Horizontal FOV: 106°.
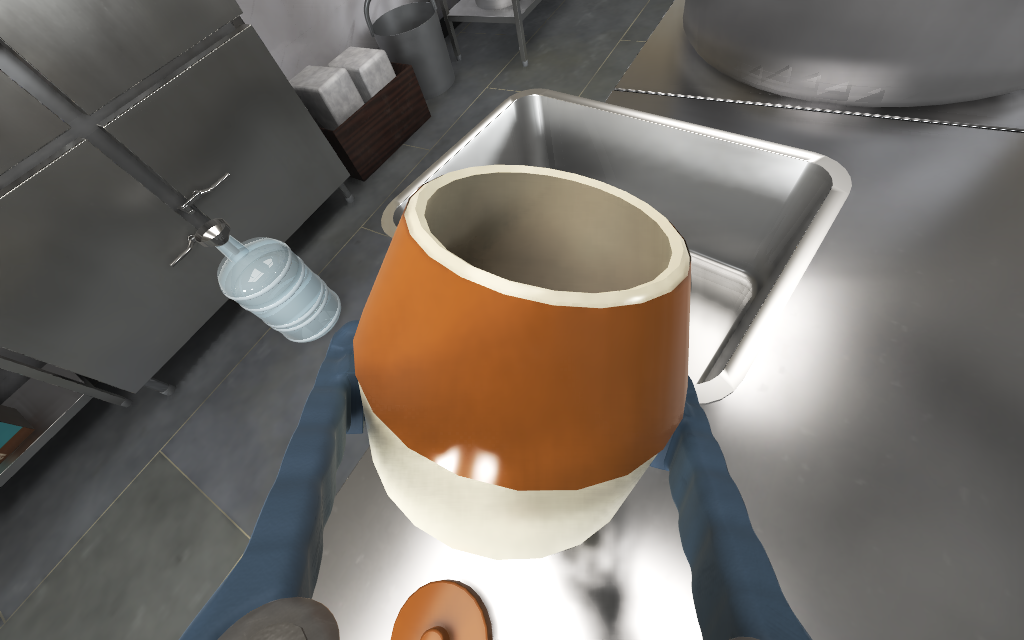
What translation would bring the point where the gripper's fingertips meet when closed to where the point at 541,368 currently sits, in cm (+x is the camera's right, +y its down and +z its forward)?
(0.6, -1.3, -8.9)

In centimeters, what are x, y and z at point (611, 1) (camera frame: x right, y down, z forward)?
(69.0, -220.8, 269.3)

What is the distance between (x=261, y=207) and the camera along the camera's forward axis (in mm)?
1649

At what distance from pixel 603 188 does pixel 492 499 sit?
0.11m

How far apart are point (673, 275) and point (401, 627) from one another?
38.5 cm

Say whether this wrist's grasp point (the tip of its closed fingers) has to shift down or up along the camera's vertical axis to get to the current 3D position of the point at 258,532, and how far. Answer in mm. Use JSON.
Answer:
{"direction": "down", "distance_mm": 18}

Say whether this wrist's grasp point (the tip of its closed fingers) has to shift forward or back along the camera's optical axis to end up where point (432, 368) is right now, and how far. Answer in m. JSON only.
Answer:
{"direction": "back", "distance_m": 0.082}

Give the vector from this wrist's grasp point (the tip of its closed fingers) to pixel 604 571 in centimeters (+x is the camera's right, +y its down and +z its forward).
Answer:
(8.0, 19.5, 16.3)

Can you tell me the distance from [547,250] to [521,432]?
10.2 cm

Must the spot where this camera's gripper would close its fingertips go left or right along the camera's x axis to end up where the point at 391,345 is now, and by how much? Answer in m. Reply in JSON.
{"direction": "left", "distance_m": 0.032}

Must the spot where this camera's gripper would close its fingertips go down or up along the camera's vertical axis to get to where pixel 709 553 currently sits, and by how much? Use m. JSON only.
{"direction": "down", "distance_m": 0.032}

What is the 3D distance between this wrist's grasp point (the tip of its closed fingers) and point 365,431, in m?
1.37

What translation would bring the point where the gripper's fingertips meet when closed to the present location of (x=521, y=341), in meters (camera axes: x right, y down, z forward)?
(0.002, -0.019, -0.091)

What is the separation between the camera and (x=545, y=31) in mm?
2656

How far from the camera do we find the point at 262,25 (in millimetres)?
1920

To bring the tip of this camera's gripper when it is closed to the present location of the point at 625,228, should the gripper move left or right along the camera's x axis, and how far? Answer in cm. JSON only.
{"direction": "right", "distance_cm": 4.0}

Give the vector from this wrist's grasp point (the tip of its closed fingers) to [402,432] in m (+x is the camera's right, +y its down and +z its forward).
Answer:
(-0.029, 0.006, -0.073)

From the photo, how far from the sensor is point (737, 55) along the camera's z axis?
2.018ft

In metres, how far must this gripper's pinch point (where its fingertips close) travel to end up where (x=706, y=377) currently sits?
0.30

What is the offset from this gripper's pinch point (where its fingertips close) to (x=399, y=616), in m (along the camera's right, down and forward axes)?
(-0.098, 0.233, 0.161)
